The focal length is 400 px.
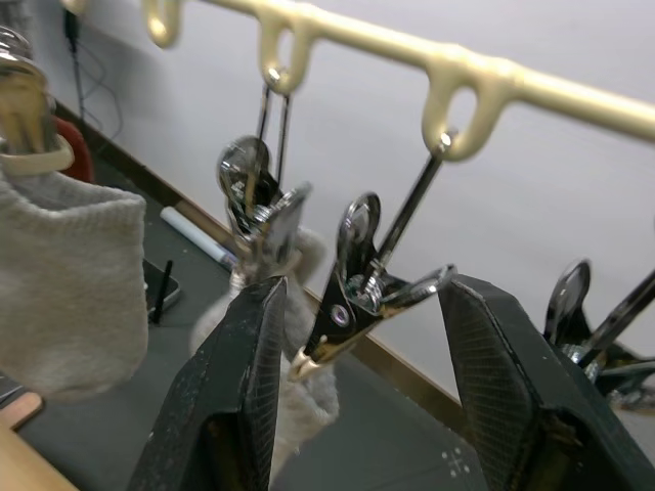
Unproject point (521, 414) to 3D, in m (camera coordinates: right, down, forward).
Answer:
(0.030, 0.027, 0.062)

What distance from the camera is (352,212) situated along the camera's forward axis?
0.120 metres

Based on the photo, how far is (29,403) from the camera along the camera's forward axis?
0.799 m

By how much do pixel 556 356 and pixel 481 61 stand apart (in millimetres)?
73

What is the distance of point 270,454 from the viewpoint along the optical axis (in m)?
0.078

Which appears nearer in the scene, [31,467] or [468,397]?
[468,397]

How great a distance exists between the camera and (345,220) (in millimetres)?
120

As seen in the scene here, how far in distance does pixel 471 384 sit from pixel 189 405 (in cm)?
5.4

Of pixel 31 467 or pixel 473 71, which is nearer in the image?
pixel 473 71

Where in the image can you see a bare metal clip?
(365, 293)

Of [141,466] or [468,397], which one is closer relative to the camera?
[141,466]

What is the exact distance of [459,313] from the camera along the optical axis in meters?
0.088

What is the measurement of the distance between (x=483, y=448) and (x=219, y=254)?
1088 mm

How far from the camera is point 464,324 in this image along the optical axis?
0.086 meters

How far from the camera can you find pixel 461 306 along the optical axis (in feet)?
0.285

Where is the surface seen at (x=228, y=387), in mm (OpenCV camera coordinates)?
(-16, 23, 64)

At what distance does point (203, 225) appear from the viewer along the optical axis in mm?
1165
